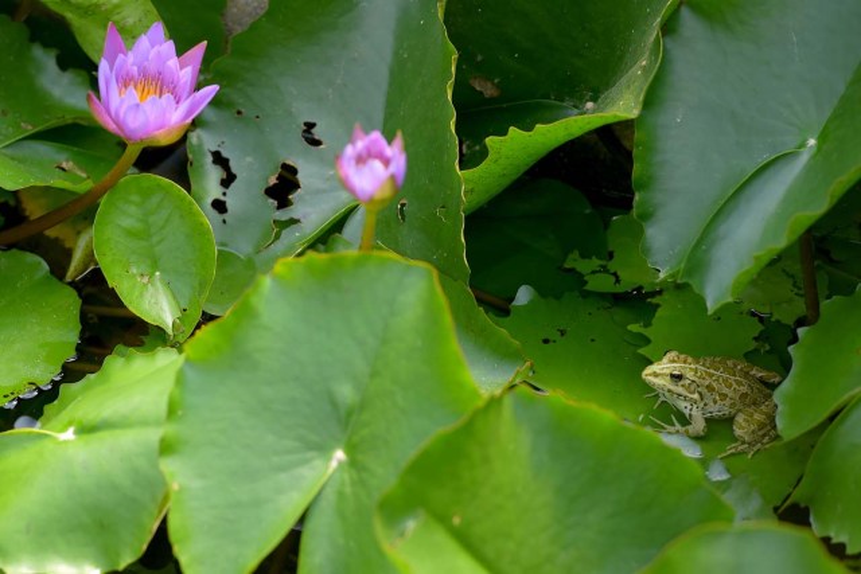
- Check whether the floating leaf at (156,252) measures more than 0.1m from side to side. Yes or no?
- no
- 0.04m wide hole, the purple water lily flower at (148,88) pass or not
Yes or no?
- no
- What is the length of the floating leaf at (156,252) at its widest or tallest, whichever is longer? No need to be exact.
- 0.08m
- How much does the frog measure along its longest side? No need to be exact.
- 0.07m
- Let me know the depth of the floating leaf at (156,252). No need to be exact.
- 0.69m
